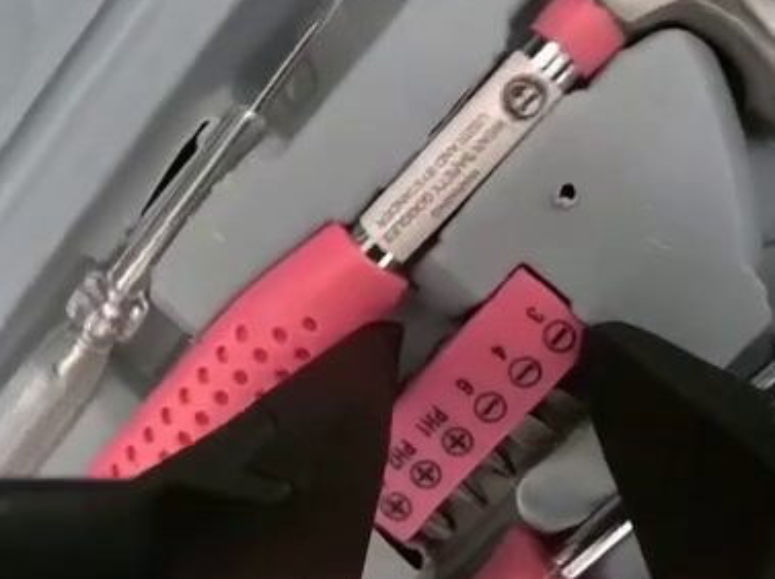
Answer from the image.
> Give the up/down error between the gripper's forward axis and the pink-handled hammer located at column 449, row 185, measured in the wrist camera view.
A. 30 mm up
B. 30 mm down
A
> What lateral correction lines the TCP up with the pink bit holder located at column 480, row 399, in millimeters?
3 mm to the left
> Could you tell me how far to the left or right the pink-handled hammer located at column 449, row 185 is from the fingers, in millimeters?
8 mm to the left
